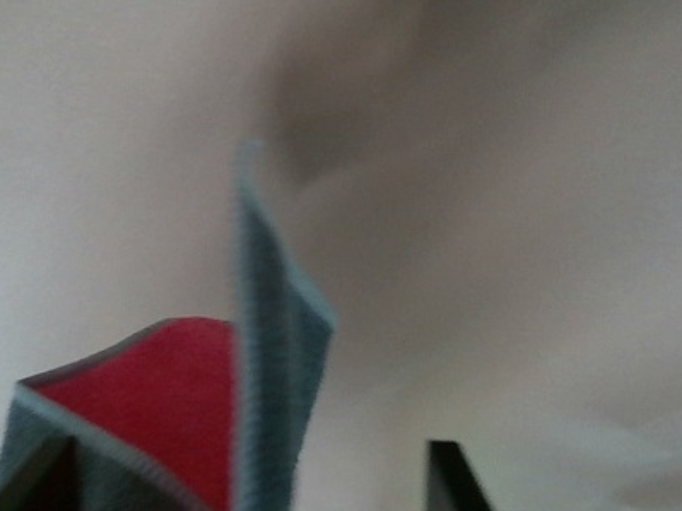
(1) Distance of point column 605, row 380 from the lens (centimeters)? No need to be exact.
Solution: 50 centimetres
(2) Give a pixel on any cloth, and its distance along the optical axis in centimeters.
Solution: column 176, row 404, 20 centimetres
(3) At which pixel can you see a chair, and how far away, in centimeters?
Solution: I don't see a chair.
